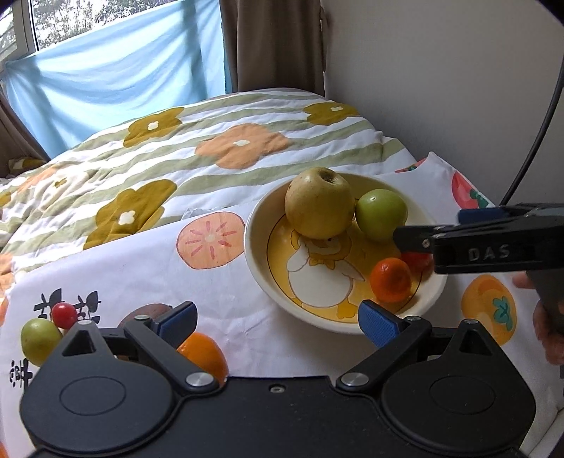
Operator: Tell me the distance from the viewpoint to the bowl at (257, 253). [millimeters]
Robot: 240 mm
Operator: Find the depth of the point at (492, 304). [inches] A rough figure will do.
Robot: 8 in
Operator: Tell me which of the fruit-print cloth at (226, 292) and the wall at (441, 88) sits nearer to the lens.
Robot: the fruit-print cloth
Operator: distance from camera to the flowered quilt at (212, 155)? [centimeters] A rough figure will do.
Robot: 74 cm
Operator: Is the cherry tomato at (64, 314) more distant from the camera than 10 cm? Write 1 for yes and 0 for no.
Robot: 1
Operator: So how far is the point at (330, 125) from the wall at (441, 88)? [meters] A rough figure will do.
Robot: 0.43 m
